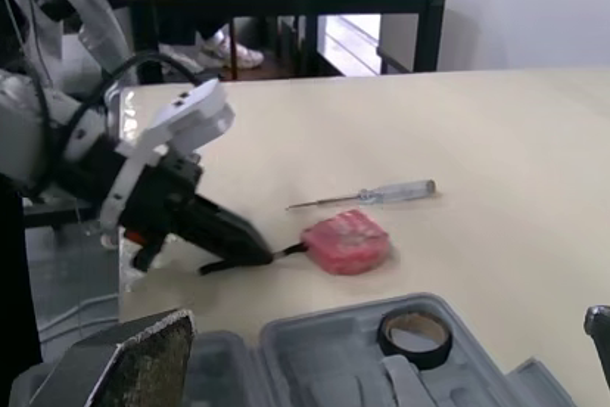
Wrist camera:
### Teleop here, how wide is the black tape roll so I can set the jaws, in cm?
Just about 4.4 centimeters.

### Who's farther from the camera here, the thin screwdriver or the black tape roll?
The thin screwdriver, it's more distant.

